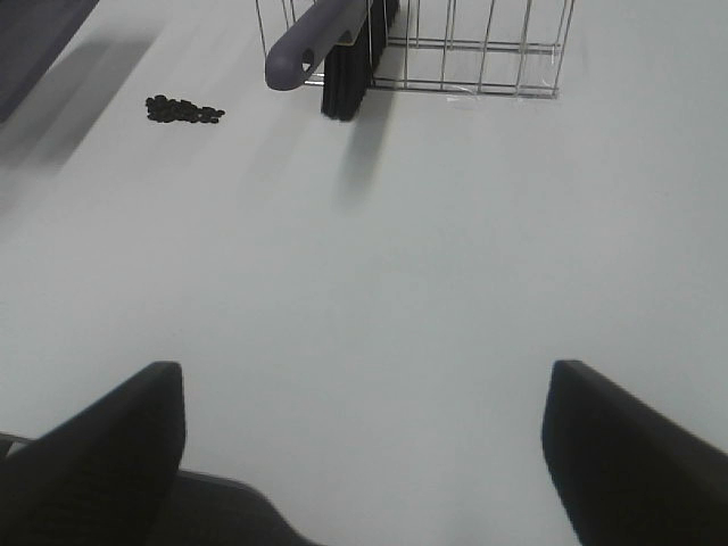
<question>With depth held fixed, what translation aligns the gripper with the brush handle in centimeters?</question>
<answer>Left by 1.6cm, up by 8.1cm.</answer>
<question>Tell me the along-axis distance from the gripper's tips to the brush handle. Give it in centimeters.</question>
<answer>36.6cm.</answer>
